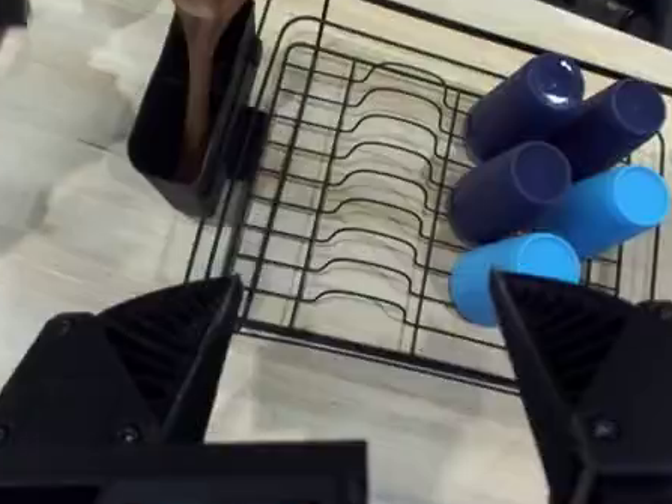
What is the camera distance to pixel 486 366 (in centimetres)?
52.3

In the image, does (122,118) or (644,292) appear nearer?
(122,118)

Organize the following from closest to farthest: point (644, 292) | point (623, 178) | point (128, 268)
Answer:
point (623, 178) → point (128, 268) → point (644, 292)

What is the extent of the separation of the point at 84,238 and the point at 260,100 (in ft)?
0.67

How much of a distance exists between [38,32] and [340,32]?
0.943 ft

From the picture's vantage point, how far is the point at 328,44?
0.57 metres

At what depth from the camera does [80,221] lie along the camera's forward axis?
48.9 cm

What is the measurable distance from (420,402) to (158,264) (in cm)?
26.7

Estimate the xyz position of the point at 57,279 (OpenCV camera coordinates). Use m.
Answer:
(-0.236, 0.023, 0.477)

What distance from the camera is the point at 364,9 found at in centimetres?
58.1

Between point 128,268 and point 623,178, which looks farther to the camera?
point 128,268

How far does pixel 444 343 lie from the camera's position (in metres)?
0.52

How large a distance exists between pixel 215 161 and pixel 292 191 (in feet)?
0.39

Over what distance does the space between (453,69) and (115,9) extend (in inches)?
13.63

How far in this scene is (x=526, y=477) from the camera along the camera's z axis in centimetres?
50.9

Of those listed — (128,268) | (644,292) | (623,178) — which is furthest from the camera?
(644,292)

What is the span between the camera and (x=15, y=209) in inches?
18.97

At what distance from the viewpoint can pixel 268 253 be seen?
1.675 feet

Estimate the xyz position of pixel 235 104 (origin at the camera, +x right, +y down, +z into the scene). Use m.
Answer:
(-0.080, -0.118, 0.441)

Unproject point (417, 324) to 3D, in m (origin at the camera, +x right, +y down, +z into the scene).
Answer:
(0.077, 0.068, 0.518)

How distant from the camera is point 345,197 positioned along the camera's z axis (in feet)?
1.76

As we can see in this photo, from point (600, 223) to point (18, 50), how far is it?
1.783ft

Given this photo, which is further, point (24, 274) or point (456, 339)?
point (456, 339)
